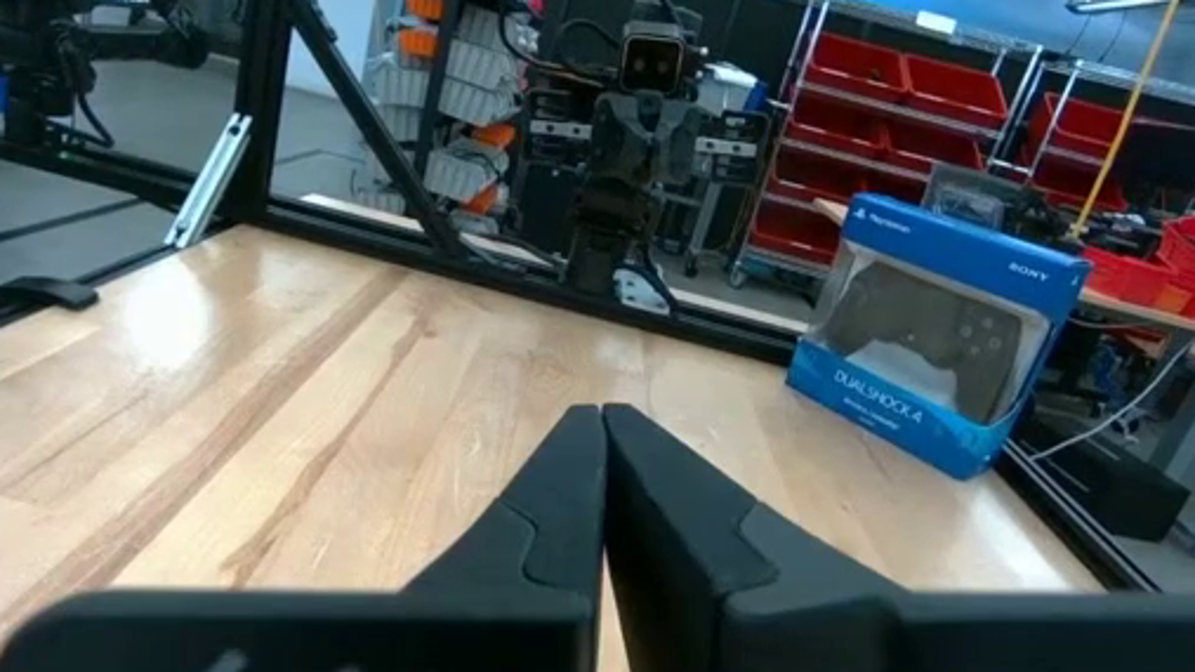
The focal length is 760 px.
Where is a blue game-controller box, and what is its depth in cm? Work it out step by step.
Pixel: (946, 302)
Opposite edges: (894, 441), (974, 225)
Size in the image = sqrt((974 - 894)^2 + (441 - 225)^2) = 230 px
Actual size: about 18.5 cm
Depth = focal length * actual size / size in the image = 760 * 18.5 / 230 = 61.1 cm
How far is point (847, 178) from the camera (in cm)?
419.2
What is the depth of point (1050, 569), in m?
0.492
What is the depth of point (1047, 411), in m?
3.160
